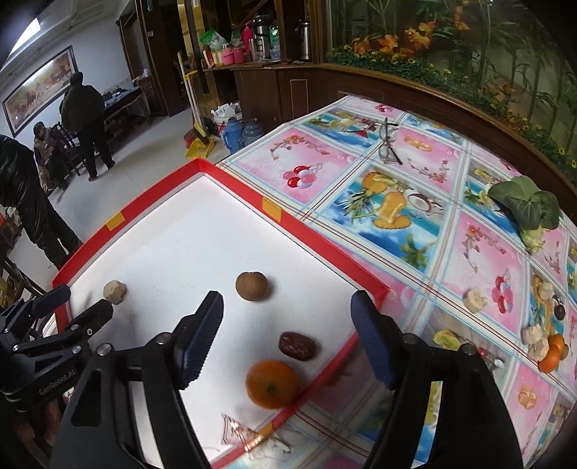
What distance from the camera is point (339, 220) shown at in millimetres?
219

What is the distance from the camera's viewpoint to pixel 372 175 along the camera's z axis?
260mm

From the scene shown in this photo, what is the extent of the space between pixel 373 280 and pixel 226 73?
1.95 metres

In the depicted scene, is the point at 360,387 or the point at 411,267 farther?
the point at 411,267

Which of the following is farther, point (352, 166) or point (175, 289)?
point (352, 166)

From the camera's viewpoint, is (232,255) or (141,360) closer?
(141,360)

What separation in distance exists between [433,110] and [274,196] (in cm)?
99.4

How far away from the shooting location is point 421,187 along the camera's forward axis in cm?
24.4

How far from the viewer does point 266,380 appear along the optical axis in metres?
0.11

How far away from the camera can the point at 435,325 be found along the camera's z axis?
0.14 meters

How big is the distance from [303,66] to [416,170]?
1.09m

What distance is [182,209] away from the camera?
9.04 inches

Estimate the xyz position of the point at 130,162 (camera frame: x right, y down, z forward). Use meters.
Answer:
(-1.715, -0.831, 1.918)

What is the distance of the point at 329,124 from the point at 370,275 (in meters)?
0.30

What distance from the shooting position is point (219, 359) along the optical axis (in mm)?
138

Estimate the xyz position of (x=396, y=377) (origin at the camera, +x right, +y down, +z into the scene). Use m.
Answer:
(0.038, 0.047, 0.058)

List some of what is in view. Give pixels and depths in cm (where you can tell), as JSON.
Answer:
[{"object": "beige chunk", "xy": [114, 291], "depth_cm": 15.5}, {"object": "dark red date", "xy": [297, 345], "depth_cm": 13.3}, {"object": "colourful fruit-print cloth", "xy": [451, 234], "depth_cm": 19.6}, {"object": "round brown fruit", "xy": [251, 285], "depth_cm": 15.5}, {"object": "green leafy vegetable", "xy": [526, 206]}, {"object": "orange", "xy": [273, 384], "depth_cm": 10.7}]

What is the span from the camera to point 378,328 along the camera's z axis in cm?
8.0
